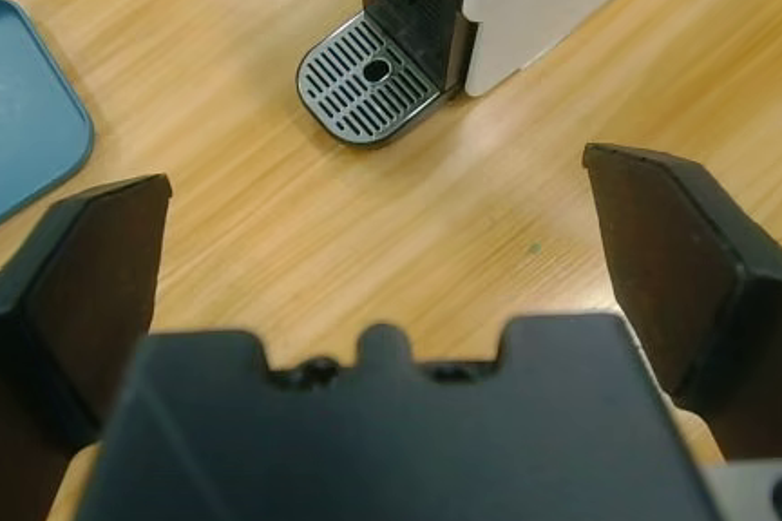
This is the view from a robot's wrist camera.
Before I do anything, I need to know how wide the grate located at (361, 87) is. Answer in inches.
3.3 in
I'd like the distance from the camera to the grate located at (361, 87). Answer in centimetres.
36.0 cm
